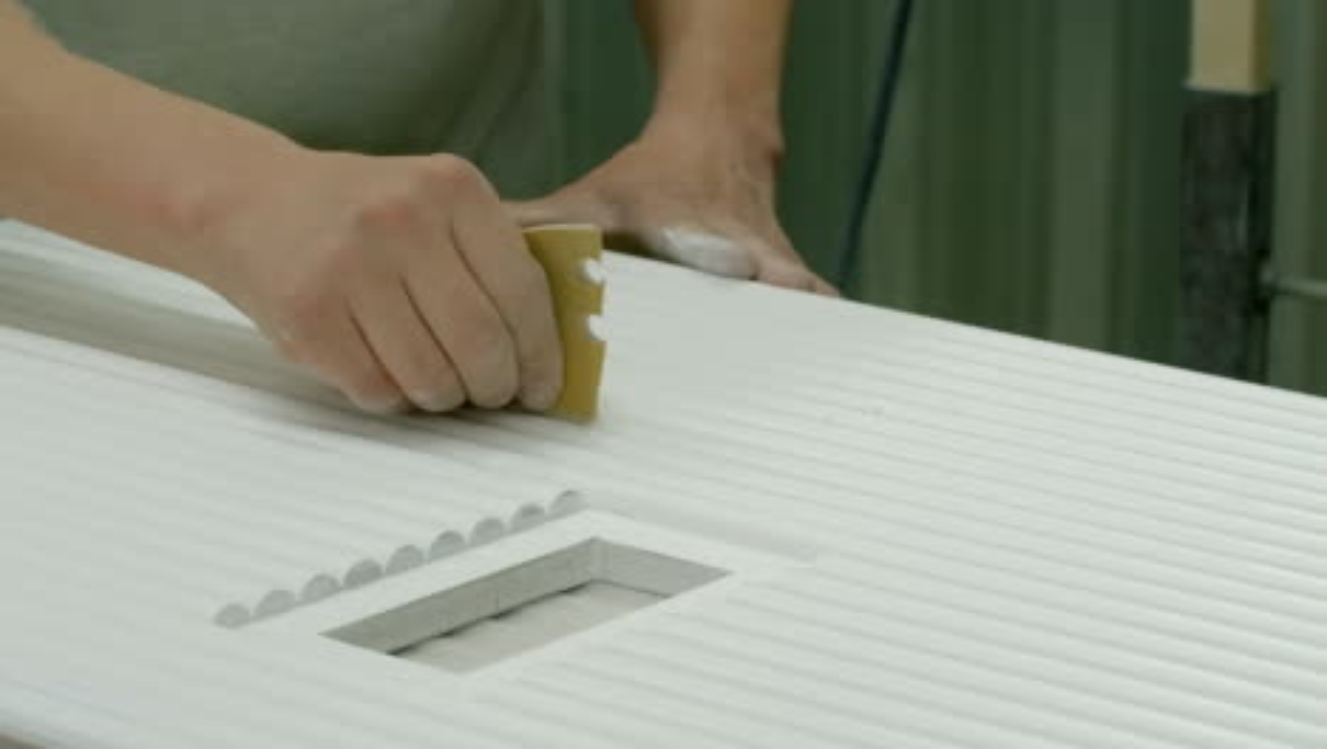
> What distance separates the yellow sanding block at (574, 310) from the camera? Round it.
~1.4 metres
